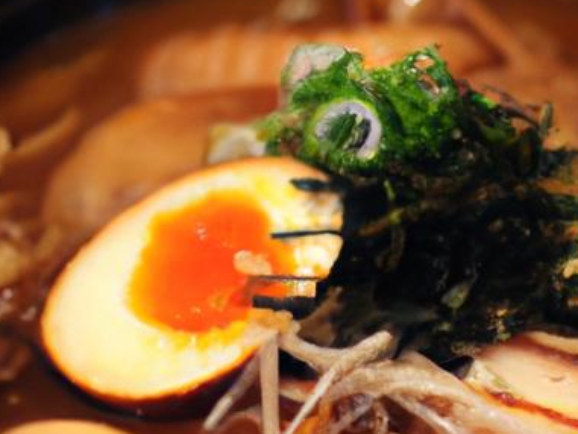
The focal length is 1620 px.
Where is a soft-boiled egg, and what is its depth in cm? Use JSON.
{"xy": [184, 283], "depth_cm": 28.0}
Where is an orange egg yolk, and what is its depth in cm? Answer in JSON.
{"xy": [204, 263], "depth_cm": 28.2}
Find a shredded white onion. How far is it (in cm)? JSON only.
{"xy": [270, 410], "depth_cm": 26.1}
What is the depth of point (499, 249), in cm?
27.4
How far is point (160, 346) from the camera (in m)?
0.272
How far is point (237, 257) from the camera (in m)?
0.282
